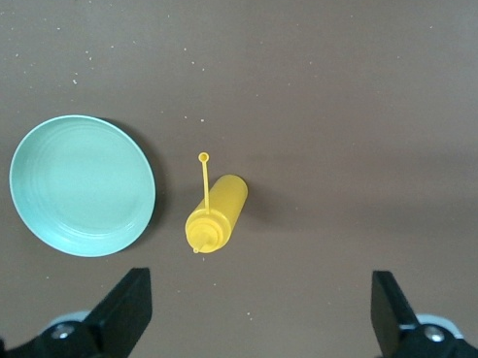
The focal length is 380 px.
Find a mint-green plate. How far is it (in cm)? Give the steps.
Position in the image: (81, 179)
Endpoints: (29, 132), (135, 239)
Size in pixels = √((135 − 29)² + (239 − 132)²) = 151 px
Actual size ≈ 19.8 cm
Depth = focal length × actual size / size in pixels = 380 × 19.8 / 151 = 49.8 cm
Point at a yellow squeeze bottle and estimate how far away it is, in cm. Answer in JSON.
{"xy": [211, 223], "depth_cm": 37.4}
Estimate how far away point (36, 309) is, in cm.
56.3
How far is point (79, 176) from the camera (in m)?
0.521
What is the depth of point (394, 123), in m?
0.504
